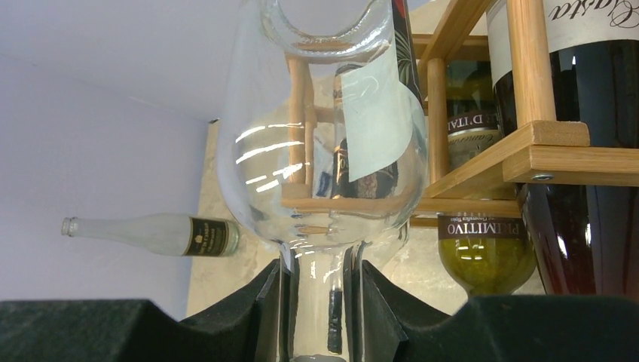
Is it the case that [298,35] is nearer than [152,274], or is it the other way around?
[298,35]

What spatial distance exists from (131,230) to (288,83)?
0.581 m

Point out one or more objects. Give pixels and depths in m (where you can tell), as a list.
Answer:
- frosted bottle (151,234): 0.593 m
- clear glass wine bottle (324,136)
- light wooden wine rack (482,158): 0.147 m

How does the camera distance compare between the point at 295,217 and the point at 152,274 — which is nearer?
the point at 295,217

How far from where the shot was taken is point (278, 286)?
114mm

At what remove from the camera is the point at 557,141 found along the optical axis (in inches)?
4.40

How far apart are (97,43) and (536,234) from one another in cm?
75.7

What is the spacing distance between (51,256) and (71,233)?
242 millimetres

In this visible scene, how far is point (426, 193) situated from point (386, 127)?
11.4 cm

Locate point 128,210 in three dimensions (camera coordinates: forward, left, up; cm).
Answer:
(79.5, 48.2, -6.1)

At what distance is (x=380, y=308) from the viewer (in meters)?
0.086

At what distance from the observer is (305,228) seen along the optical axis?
11.2 cm

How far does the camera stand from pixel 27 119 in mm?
690

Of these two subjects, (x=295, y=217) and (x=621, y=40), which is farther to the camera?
(x=621, y=40)

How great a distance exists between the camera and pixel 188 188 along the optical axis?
90.2 cm

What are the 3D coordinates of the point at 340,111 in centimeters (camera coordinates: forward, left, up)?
(11.4, -0.5, 2.5)

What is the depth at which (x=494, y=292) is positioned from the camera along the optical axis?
0.824 ft

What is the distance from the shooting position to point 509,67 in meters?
0.187
